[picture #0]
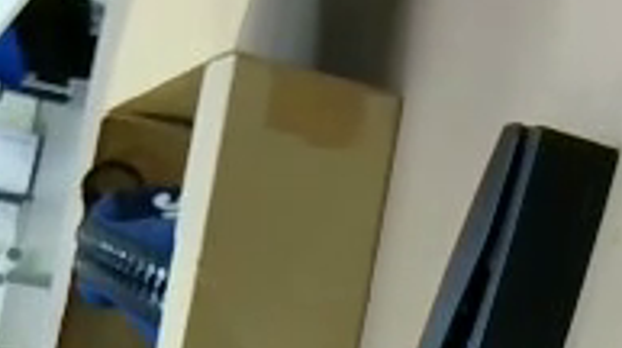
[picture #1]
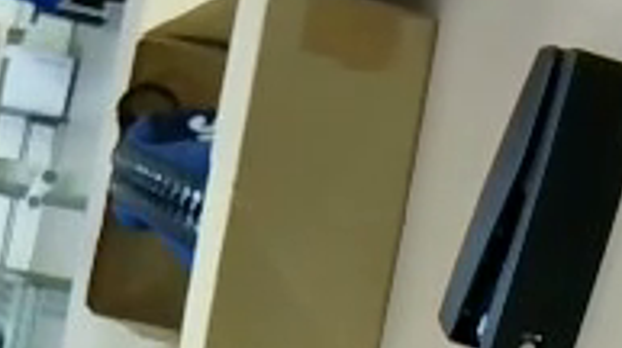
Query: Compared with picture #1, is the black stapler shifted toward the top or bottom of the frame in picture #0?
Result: bottom
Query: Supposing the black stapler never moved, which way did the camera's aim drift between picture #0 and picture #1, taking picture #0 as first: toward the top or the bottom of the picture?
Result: the bottom
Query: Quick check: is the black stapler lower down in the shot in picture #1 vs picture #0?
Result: no
